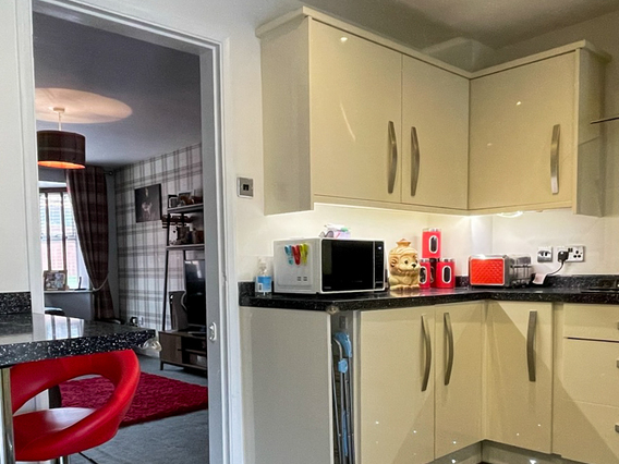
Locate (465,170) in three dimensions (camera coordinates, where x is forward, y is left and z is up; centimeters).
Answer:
(338, -92, 33)

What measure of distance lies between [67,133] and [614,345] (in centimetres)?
433

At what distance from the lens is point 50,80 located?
13.9 feet

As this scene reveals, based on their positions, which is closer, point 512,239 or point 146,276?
point 512,239

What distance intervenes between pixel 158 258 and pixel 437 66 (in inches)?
183

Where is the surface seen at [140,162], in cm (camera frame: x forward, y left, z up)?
(728, 212, 81)

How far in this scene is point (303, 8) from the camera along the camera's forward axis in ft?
8.78

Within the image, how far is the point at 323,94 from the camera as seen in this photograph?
2617 mm

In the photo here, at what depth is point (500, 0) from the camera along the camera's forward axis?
3066mm

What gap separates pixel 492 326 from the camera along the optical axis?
288 cm

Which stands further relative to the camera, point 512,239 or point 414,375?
point 512,239

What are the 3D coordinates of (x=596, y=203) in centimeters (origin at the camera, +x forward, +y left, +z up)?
(309, -155, 13)

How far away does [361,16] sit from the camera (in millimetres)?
3235

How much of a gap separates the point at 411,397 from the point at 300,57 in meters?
1.59

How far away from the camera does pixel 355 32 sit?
2.77 meters

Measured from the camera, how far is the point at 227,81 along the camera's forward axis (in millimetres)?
2670

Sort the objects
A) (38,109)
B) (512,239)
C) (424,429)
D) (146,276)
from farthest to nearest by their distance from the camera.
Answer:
(146,276) > (38,109) > (512,239) > (424,429)

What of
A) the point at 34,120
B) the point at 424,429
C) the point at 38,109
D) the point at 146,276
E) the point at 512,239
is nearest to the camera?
the point at 34,120

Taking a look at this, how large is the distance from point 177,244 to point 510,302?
4220 millimetres

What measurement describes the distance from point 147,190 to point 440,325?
519cm

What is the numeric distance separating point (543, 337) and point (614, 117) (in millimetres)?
1198

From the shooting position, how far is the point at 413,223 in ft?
11.3
